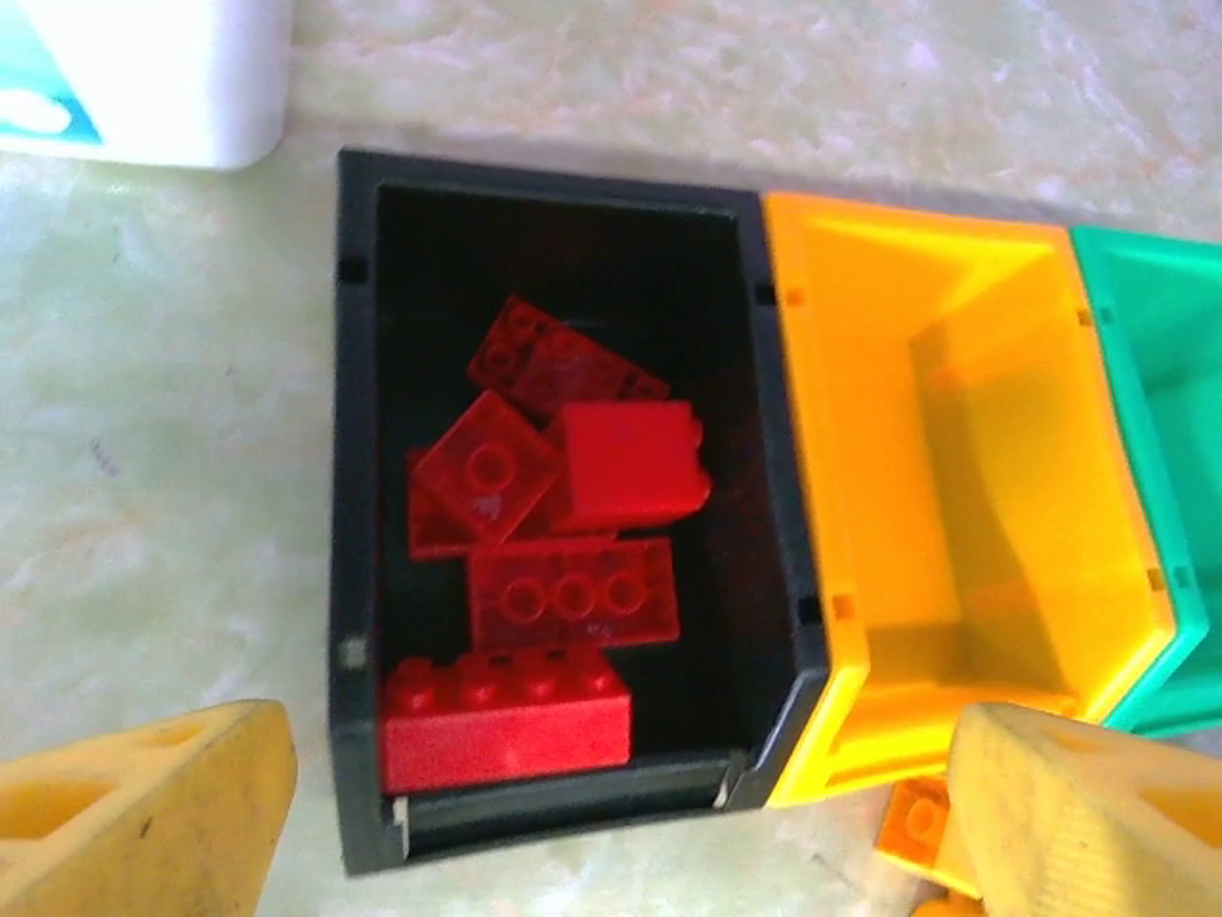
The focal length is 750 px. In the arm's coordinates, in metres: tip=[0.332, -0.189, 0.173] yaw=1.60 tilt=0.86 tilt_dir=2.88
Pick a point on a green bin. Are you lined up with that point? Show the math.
Green bin: at (1148, 421)
Spot straight below the gripper: (488, 692)
Offset right in the picture: about 0.208 m
Offset up in the picture: about 0.087 m
Picture right, in the arm's axes = (cos(yaw), sin(yaw)) = (cos(1.60), sin(1.60)) = (-0.029, 1.000)
Picture up, in the arm's axes = (-sin(yaw), cos(yaw)) = (-1.000, -0.029)
Move = offset right * picture right + offset up * picture up = 0.208 * (-0.029, 1.000) + 0.087 * (-1.000, -0.029) = (-0.093, 0.205) m
New position = tip + move = (0.332, -0.189) + (-0.093, 0.205) = (0.239, 0.016) m
Distance to move = sqrt((-0.093)^2 + 0.205^2) = 0.225 m
Lined up (within 0.02 m)? 0.225 >= 0.02, so no
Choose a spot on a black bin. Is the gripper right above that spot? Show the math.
Black bin: at (354, 478)
Spot straight below the gripper: (488, 692)
Offset right in the picture: about -0.038 m
Offset up in the picture: about 0.045 m
Picture right, in the arm's axes = (cos(yaw), sin(yaw)) = (cos(1.60), sin(1.60)) = (-0.029, 1.000)
Picture up, in the arm's axes = (-sin(yaw), cos(yaw)) = (-1.000, -0.029)
Move = offset right * picture right + offset up * picture up = -0.038 * (-0.029, 1.000) + 0.045 * (-1.000, -0.029) = (-0.044, -0.039) m
New position = tip + move = (0.332, -0.189) + (-0.044, -0.039) = (0.288, -0.228) m
Distance to move = sqrt((-0.044)^2 + (-0.039)^2) = 0.059 m
Lined up (within 0.02 m)? 0.059 >= 0.02, so no
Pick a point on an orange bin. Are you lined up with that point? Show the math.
Orange bin: at (955, 478)
Spot straight below the gripper: (488, 692)
Offset right in the picture: about 0.184 m
Offset up in the picture: about 0.083 m
Picture right, in the arm's axes = (cos(yaw), sin(yaw)) = (cos(1.60), sin(1.60)) = (-0.029, 1.000)
Picture up, in the arm's axes = (-sin(yaw), cos(yaw)) = (-1.000, -0.029)
Move = offset right * picture right + offset up * picture up = 0.184 * (-0.029, 1.000) + 0.083 * (-1.000, -0.029) = (-0.088, 0.182) m
New position = tip + move = (0.332, -0.189) + (-0.088, 0.182) = (0.244, -0.007) m
Distance to move = sqrt((-0.088)^2 + 0.182^2) = 0.202 m
Lined up (within 0.02 m)? 0.202 >= 0.02, so no
